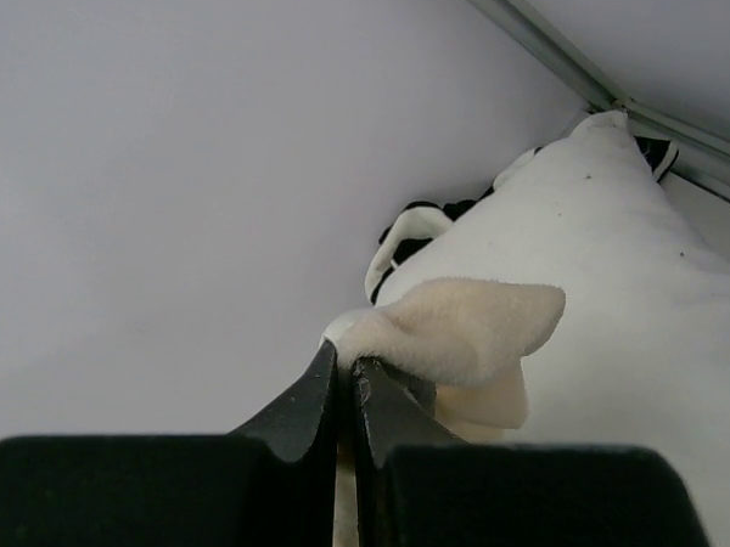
Q1. What's the distance to point x=453, y=485 from the camera position in cm? Format: JSON
A1. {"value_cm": 3.2}

Q2. What's the distance to point x=192, y=164 from the camera position in cm? Format: JSON
A2. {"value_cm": 53.1}

Q3. What's the distance to point x=570, y=416 from the camera position in cm? Format: JSON
A3. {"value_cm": 28.6}

Q4. What's the distance to point x=275, y=203 from the camera position in cm? Format: JSON
A4. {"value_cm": 58.3}

Q5. What's the distance to point x=297, y=404 from the camera position in cm? Format: JSON
A5. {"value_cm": 9.1}

Q6. What's the distance to point x=236, y=227 from the camera position in cm? Format: JSON
A6. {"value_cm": 58.9}

